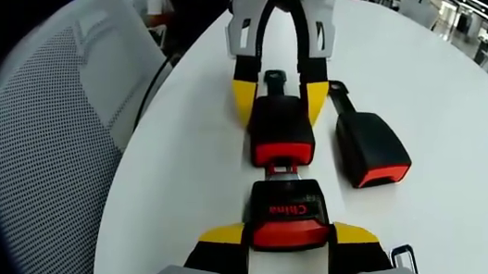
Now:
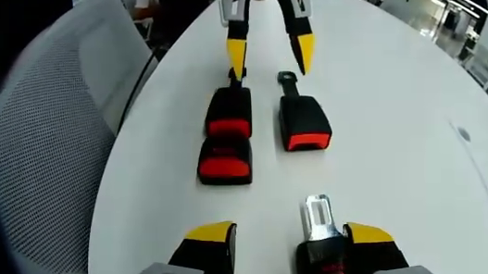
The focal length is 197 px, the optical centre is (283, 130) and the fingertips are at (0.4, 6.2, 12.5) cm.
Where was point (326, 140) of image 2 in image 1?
[403, 172]
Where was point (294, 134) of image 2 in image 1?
[371, 168]
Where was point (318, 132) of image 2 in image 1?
[397, 165]
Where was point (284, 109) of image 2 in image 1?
[348, 134]
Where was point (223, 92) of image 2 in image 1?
[263, 101]
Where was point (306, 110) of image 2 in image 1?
[376, 137]
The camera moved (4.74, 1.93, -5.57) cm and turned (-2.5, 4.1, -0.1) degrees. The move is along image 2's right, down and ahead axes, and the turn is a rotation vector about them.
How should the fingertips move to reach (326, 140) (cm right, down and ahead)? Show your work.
In image 1: (403, 172)
Lens distortion: too large to triangulate
Estimated depth ≈ 21.5 cm
Right of the camera = (x − centre x) × depth ÷ focal length = (326 − 283) × 21.5 ÷ 197 = 4.7 cm
Down from the camera = (y − centre y) × depth ÷ focal length = (140 − 130) × 21.5 ÷ 197 = 1.1 cm
Offset = (right, down, depth) − fingertips = (4.7, 1.1, 21.5) − (0.4, 6.2, 12.5) = (4.3, -5.1, 9.0) cm
Between the fingers? no
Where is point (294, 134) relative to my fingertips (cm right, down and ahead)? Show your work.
In image 1: (371, 168)
Lens distortion: too large to triangulate
Estimated depth ≈ 20.2 cm
Right of the camera = (x − centre x) × depth ÷ focal length = (294 − 283) × 20.2 ÷ 197 = 1.1 cm
Down from the camera = (y − centre y) × depth ÷ focal length = (134 − 130) × 20.2 ÷ 197 = 0.4 cm
Offset = (right, down, depth) − fingertips = (1.1, 0.4, 20.2) − (0.4, 6.2, 12.5) = (0.7, -5.8, 7.7) cm
Between the fingers? no
